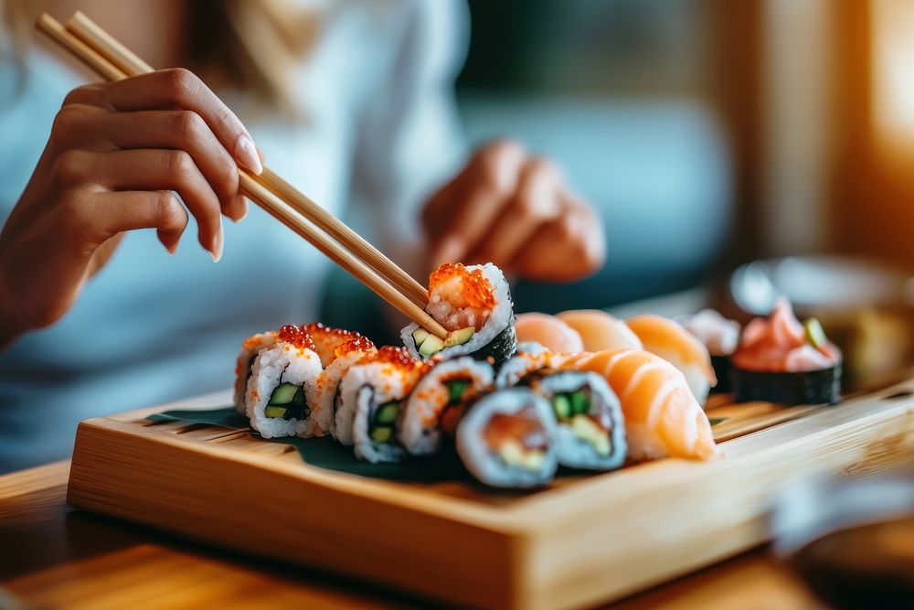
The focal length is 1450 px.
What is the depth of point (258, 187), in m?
0.558
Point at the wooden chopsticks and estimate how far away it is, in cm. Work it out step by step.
Pixel: (266, 183)
Endpoints: (43, 15), (445, 329)
Apparent size = sqrt((445 - 43)^2 + (329 - 15)^2) = 510 px
Real size: about 19.9 cm
Depth = focal length * real size / apparent size = 1450 * 19.9 / 510 = 56.6 cm
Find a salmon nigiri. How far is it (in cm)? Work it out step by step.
Pixel: (652, 404)
Endpoints: (582, 353), (710, 457)
Apparent size = sqrt((710 - 582)^2 + (457 - 353)^2) = 165 px
Real size: about 5.9 cm
Depth = focal length * real size / apparent size = 1450 * 5.9 / 165 = 51.8 cm
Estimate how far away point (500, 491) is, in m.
0.490
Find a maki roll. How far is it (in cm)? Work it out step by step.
Pixel: (466, 315)
Endpoints: (409, 352), (507, 287)
Apparent size = sqrt((507 - 409)^2 + (352 - 287)^2) = 118 px
Real size: about 4.5 cm
Depth = focal length * real size / apparent size = 1450 * 4.5 / 118 = 55.3 cm
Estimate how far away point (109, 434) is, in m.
0.565
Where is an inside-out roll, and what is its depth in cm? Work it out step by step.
Pixel: (285, 387)
Endpoints: (282, 435), (290, 325)
Apparent size = sqrt((290 - 282)^2 + (435 - 325)^2) = 110 px
Real size: about 4.3 cm
Depth = focal length * real size / apparent size = 1450 * 4.3 / 110 = 56.7 cm
